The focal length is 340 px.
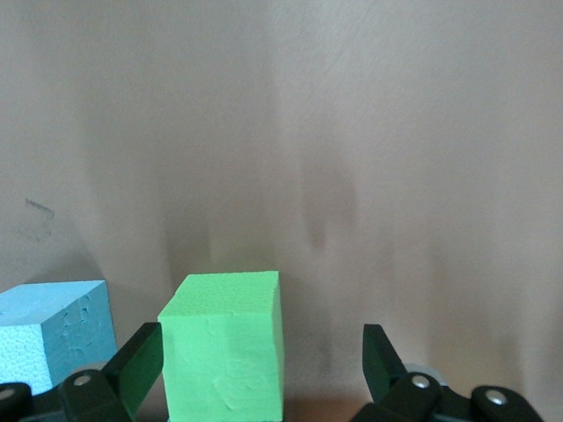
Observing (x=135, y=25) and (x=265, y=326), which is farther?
(x=135, y=25)

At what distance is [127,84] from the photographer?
20.4 cm

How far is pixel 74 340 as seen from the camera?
193 millimetres

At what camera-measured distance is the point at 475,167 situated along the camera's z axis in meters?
0.209

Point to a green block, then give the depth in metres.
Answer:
(223, 347), 0.166 metres

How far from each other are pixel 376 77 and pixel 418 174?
0.064 metres

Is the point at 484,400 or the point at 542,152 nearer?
the point at 484,400

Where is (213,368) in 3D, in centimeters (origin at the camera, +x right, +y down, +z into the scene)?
(-3.5, 7.6, 16.8)

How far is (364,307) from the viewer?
0.227 m

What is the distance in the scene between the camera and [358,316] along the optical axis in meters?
0.228

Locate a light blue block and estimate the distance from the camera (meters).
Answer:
(52,330), 0.177 meters

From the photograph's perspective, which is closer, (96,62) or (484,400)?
(484,400)

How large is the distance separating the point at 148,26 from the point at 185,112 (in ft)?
0.173

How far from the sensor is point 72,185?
216mm

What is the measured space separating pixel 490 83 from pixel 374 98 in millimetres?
69

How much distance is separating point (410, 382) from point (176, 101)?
7.42 inches

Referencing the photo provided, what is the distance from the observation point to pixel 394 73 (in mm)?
200

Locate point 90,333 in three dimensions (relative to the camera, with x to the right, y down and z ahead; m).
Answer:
(-0.119, 0.073, 0.208)

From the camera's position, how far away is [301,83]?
0.202 metres
